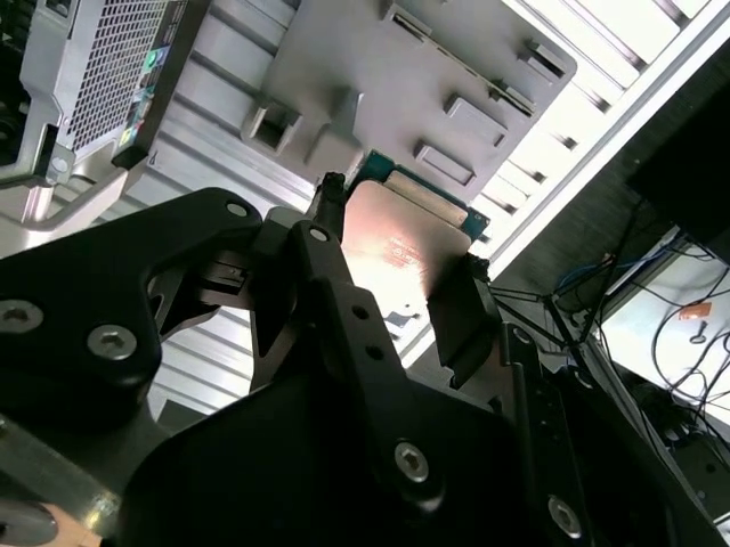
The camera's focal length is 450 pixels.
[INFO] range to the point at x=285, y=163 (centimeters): 42.1
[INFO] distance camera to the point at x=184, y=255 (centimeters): 8.6
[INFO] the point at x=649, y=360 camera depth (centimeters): 151.7
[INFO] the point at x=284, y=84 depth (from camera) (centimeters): 38.2
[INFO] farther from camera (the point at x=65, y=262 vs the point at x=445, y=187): point at x=445, y=187
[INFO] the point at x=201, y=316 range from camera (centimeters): 10.3
